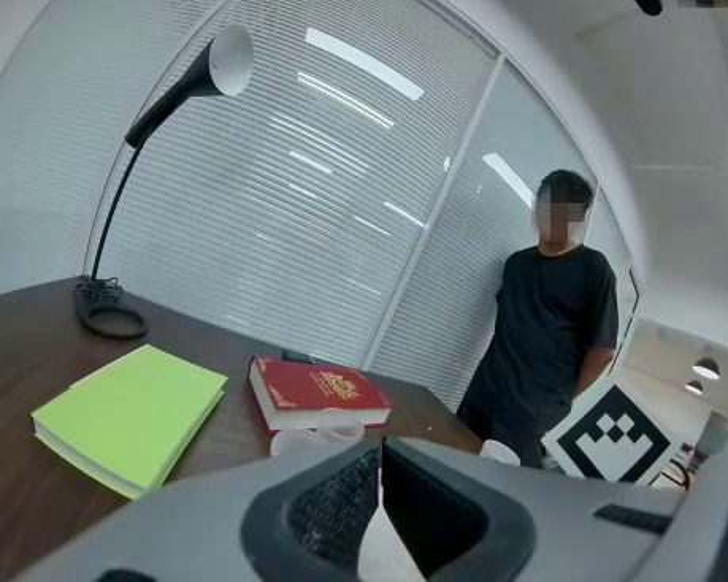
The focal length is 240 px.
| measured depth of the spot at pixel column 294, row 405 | 33.3cm |
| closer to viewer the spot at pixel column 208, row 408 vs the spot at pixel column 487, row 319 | the spot at pixel column 208, row 408 |
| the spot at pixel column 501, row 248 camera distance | 100.5cm |
